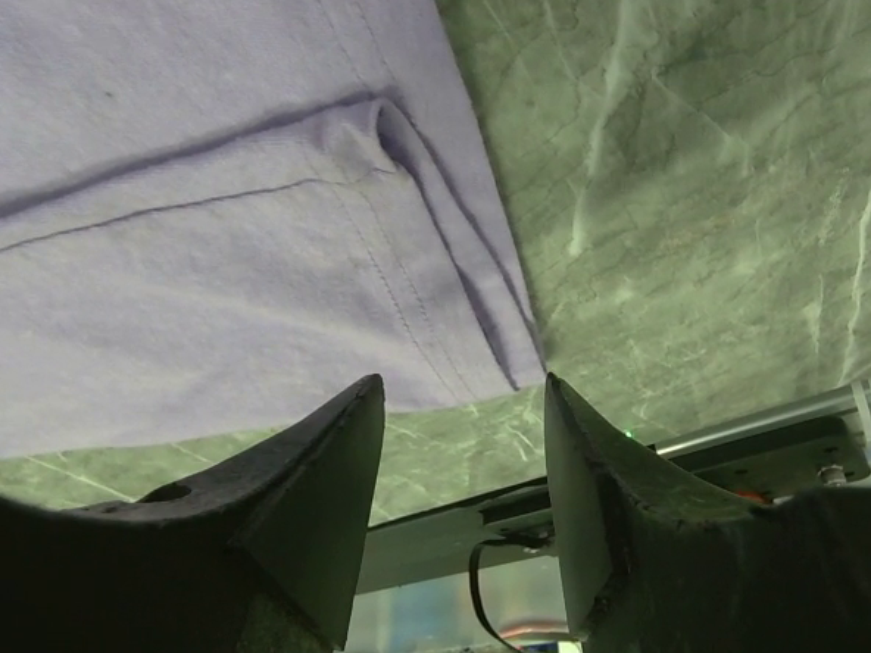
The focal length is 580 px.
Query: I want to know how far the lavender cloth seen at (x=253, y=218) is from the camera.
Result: roughly 15.2 cm
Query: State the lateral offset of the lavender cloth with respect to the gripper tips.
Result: left by 5.5 cm
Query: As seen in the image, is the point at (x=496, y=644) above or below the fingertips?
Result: below
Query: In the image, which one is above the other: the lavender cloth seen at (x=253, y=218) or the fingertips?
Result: the lavender cloth seen at (x=253, y=218)
